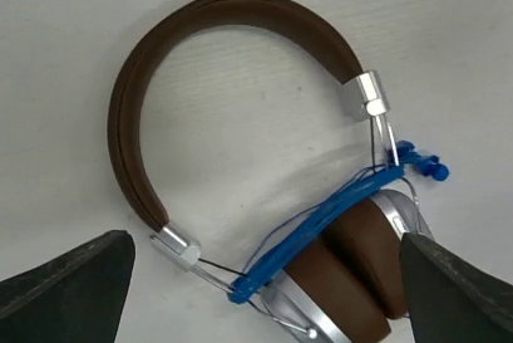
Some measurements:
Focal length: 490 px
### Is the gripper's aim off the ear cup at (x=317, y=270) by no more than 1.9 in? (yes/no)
No

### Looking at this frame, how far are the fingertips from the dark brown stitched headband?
Roughly 6.7 in

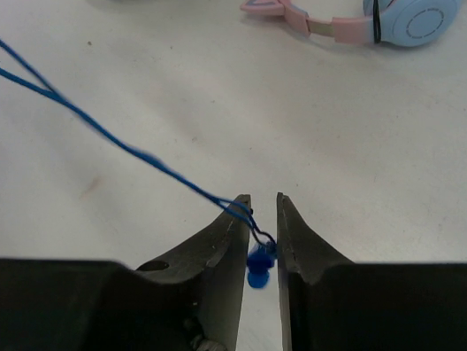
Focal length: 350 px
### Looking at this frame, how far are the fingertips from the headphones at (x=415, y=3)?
Roughly 9.7 in

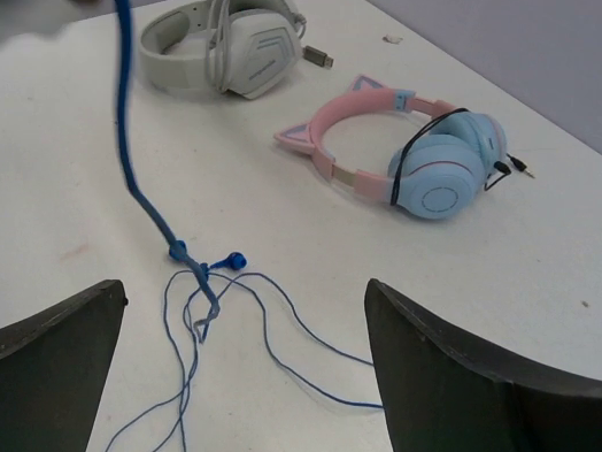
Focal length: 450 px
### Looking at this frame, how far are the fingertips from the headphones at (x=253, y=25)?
Roughly 17.6 in

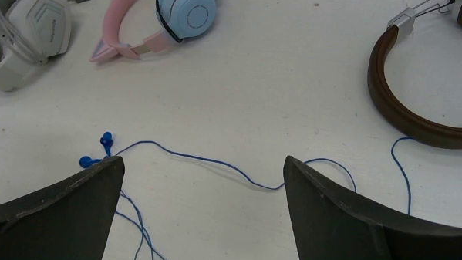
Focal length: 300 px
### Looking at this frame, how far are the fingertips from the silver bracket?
Roughly 12.2 in

